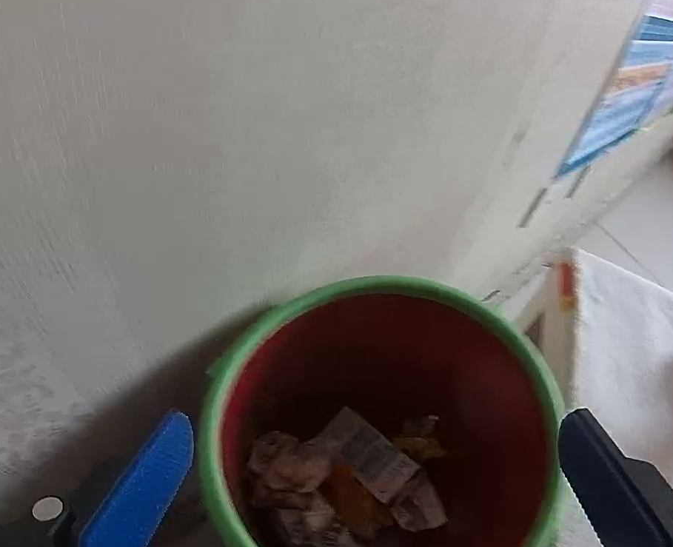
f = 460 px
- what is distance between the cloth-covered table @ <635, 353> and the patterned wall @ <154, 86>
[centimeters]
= 43.5
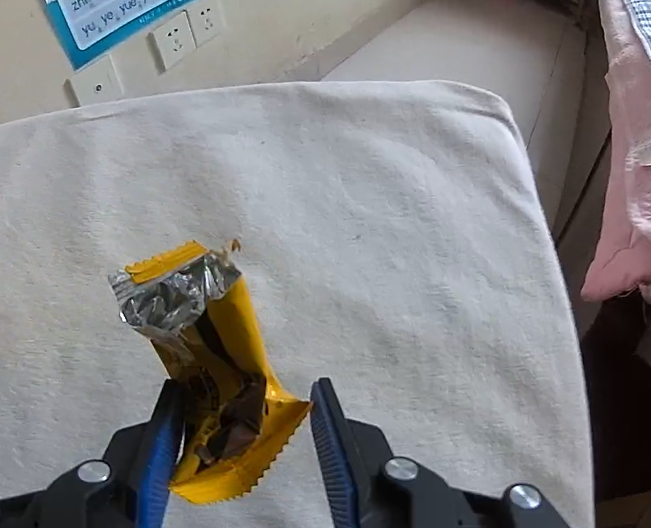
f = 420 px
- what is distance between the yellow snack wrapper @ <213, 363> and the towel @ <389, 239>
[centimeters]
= 17.1
